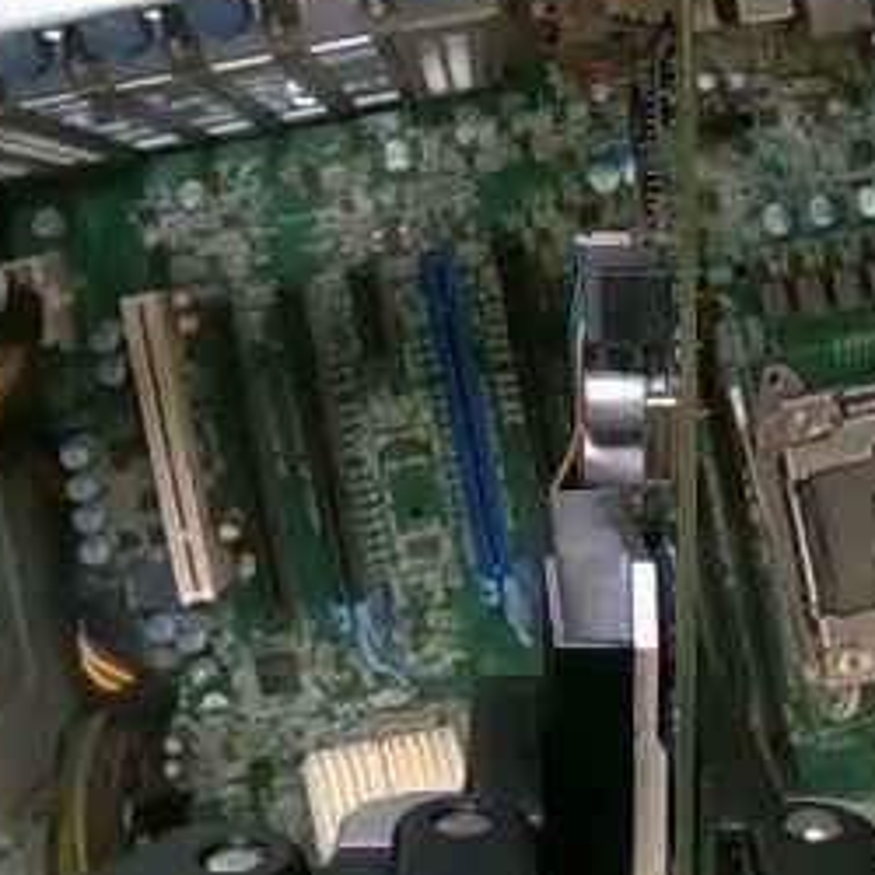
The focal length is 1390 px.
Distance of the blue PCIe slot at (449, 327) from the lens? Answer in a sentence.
The depth of the blue PCIe slot at (449, 327) is 0.381 meters.
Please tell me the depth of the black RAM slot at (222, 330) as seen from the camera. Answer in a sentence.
The distance between the lens and the black RAM slot at (222, 330) is 0.384 meters.
